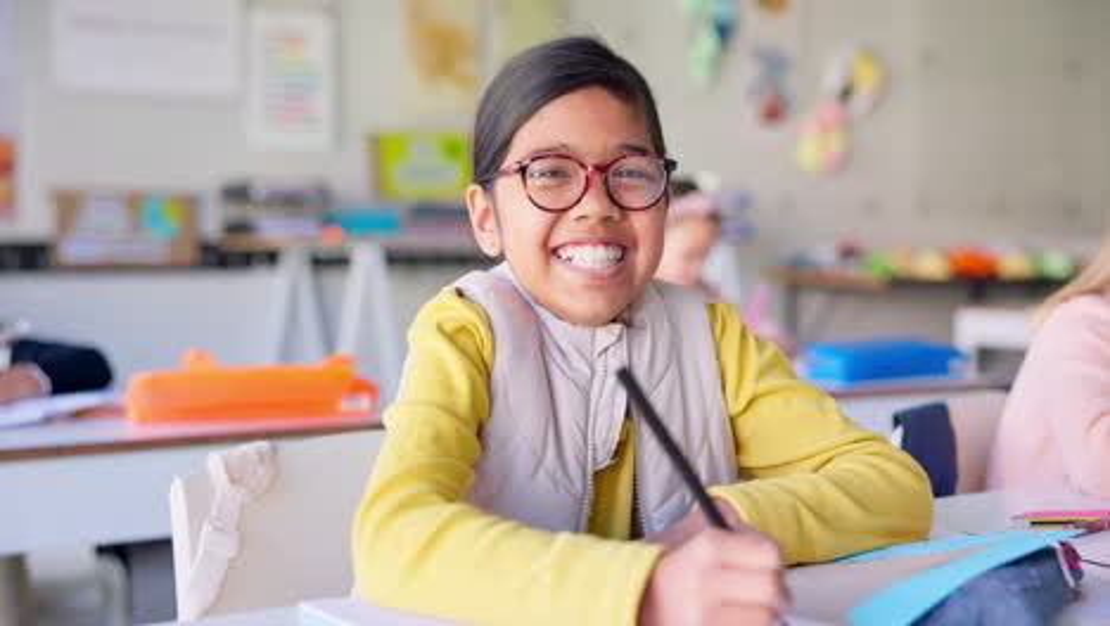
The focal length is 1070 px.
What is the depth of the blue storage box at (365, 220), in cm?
441.8
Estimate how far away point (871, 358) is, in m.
2.541
